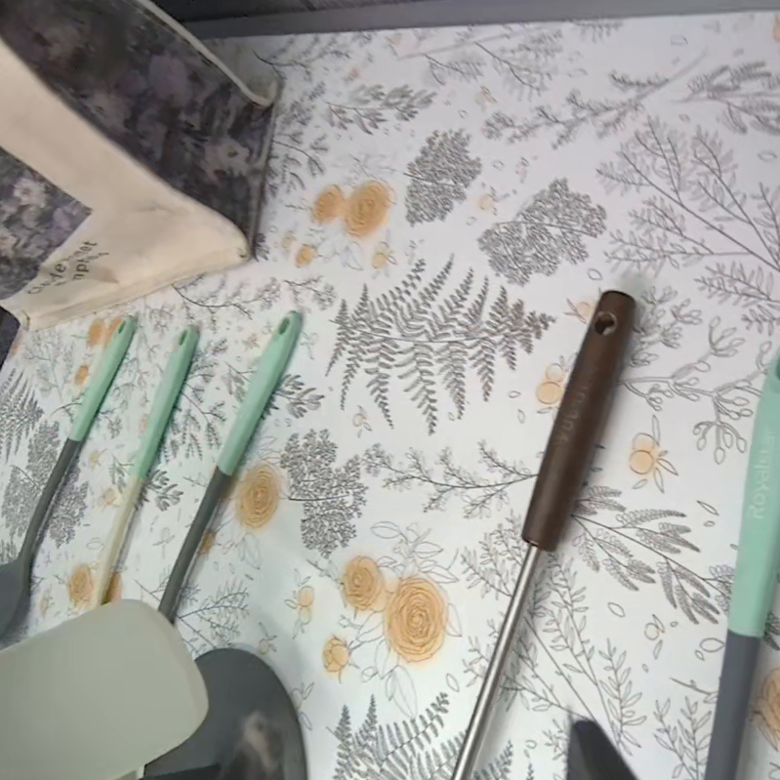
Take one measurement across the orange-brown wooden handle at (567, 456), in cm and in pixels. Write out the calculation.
Physical span ≈ 11.6 cm
Edges: (537, 547), (622, 293)
Span in the image = √((622 − 537)² + (547 − 293)²) = 268 px
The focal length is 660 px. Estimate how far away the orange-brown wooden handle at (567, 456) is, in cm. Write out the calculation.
Distance = focal length × physical span ÷ span in the image = 660 × 11.6 ÷ 268 = 28.6 cm
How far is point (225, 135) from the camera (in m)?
0.538
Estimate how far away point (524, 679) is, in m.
0.304
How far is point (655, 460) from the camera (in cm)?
29.5
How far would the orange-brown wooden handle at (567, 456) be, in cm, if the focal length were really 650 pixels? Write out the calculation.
Distance = focal length × physical span ÷ span in the image = 650 × 11.6 ÷ 268 = 28.1 cm
